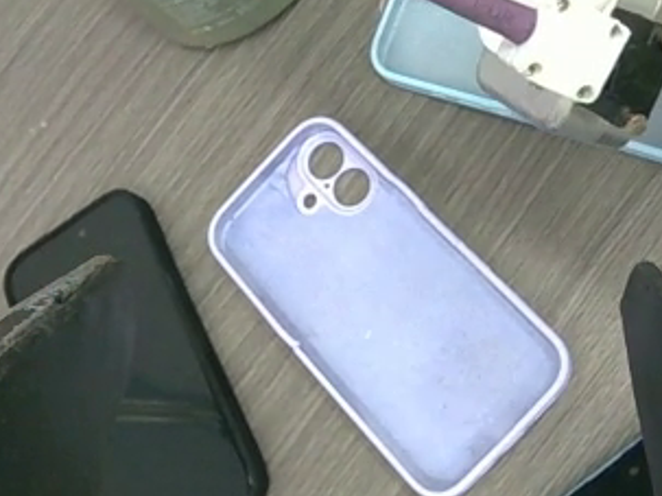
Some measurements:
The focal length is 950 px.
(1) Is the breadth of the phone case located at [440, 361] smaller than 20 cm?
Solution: Yes
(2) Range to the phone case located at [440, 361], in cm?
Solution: 35.5 cm
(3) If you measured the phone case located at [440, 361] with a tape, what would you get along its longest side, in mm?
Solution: 154 mm
